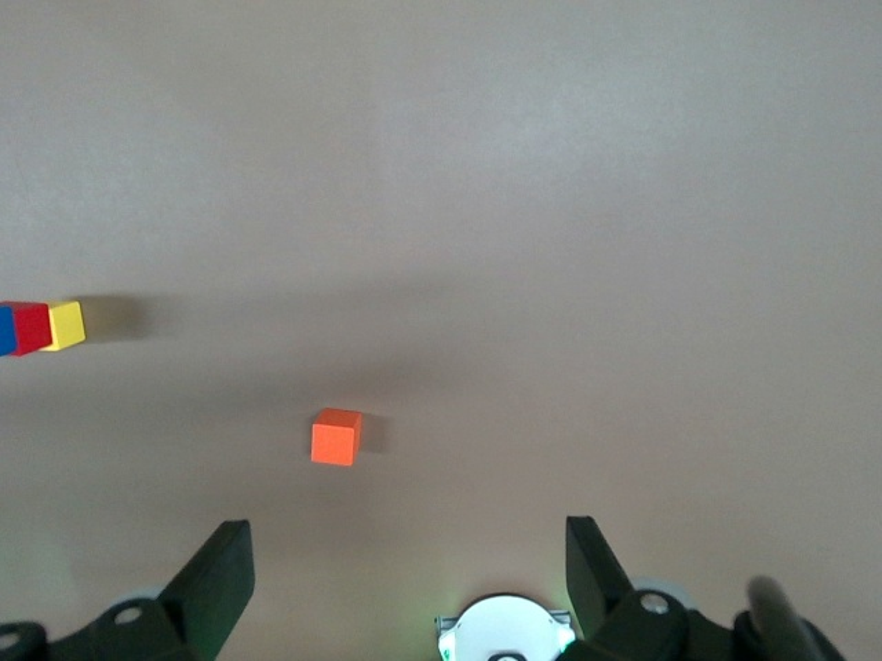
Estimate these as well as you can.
Q1. how far away is the orange block at column 335, row 427 from the camera in this shot
In inches, please.
A1. 24.6 inches

Q2. Does the orange block at column 335, row 427 fit in 1.2 inches of space side to side?
A2. no

Q3. what is distance of the yellow block at column 65, row 313 to the camera
In inches, please.
A3. 24.7 inches

